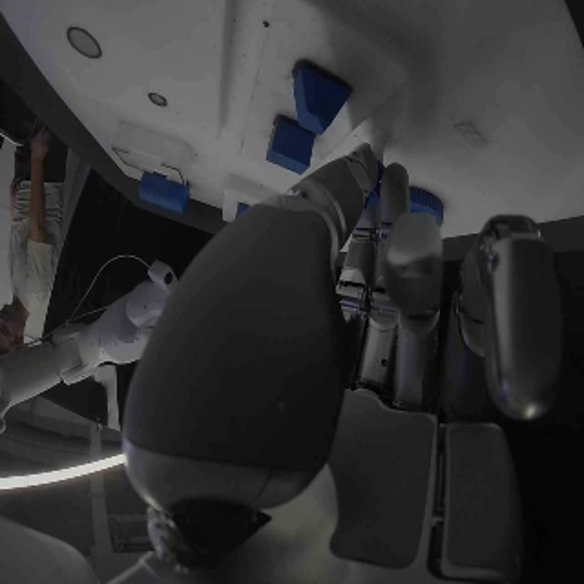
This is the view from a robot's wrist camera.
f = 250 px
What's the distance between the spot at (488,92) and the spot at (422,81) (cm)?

about 2.8 centimetres

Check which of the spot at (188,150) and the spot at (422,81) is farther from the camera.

the spot at (188,150)

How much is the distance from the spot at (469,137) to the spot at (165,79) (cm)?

about 15.8 centimetres

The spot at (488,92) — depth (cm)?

about 6.5 centimetres

